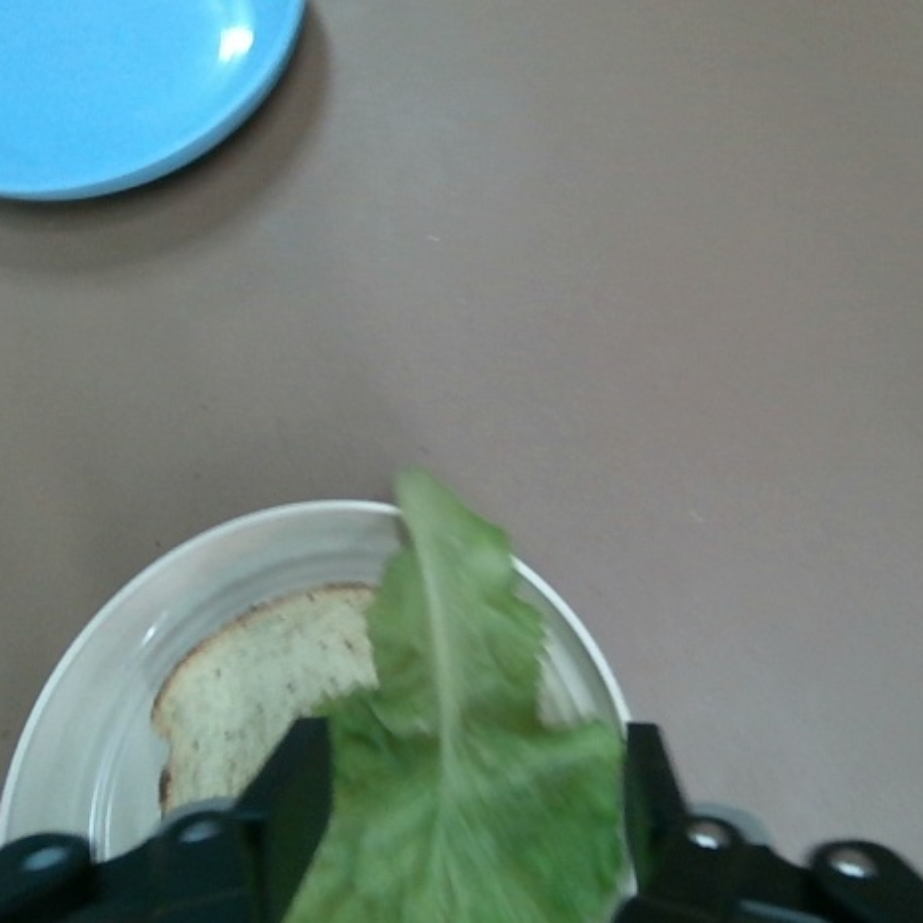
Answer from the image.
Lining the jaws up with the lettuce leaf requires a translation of 1cm to the left and 6cm down.
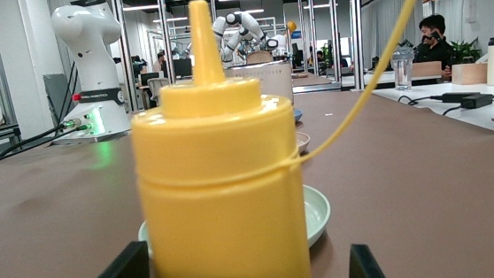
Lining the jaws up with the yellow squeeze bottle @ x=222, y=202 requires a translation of 1cm to the left and 4cm up.
